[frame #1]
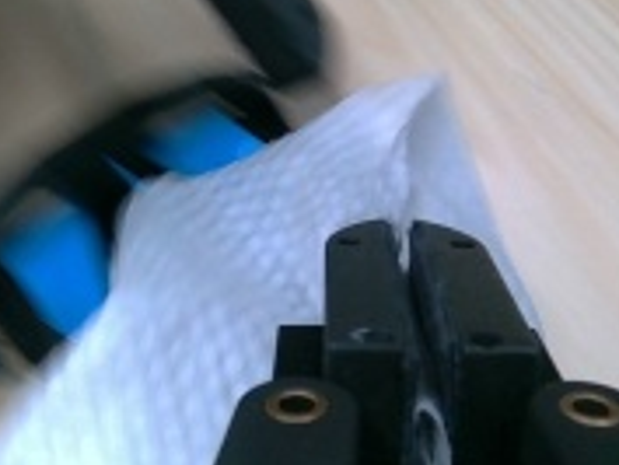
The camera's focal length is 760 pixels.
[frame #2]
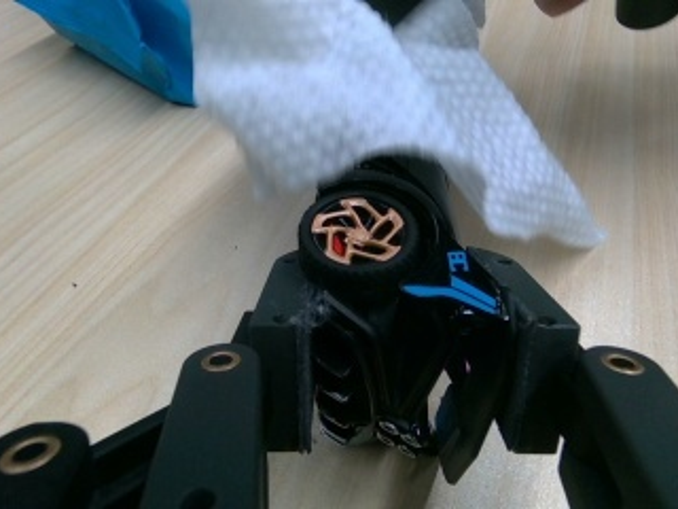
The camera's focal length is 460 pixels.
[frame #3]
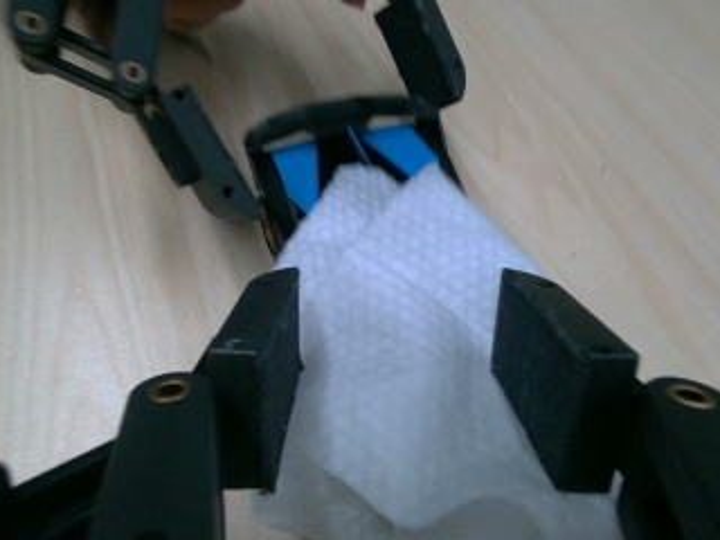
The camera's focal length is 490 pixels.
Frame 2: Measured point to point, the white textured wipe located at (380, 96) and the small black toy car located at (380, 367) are 6.2 centimeters apart.
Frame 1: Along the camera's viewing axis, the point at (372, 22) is 20.8 centimeters out.
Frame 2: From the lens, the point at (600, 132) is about 20.8 centimeters away.
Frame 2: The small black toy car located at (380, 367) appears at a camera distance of 8.2 centimeters.
